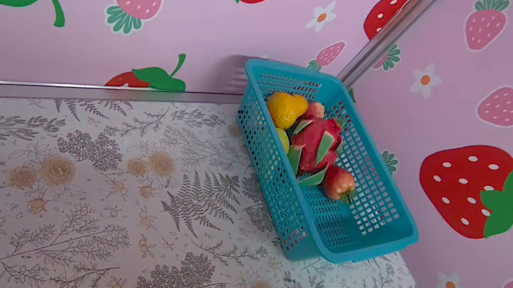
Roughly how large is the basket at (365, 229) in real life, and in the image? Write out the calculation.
True size ≈ 35.8 cm
Opposite edges: (286, 64), (358, 261)
Size in the image = √((358 - 286)² + (261 - 64)²) = 210 px
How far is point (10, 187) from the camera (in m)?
0.434
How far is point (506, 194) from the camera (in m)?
0.661
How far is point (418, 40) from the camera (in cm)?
75.7
